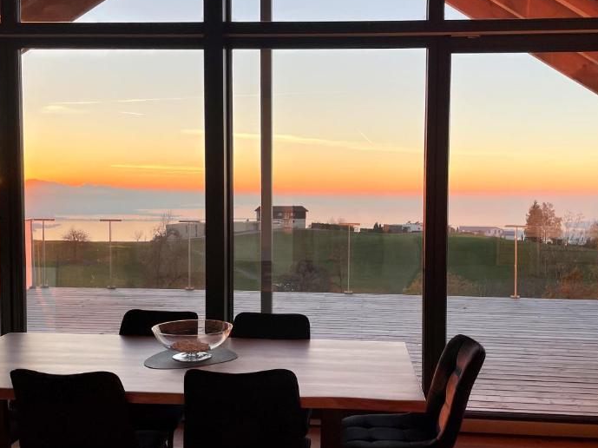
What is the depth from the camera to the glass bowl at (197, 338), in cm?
307.2
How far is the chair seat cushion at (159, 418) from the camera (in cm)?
335.9
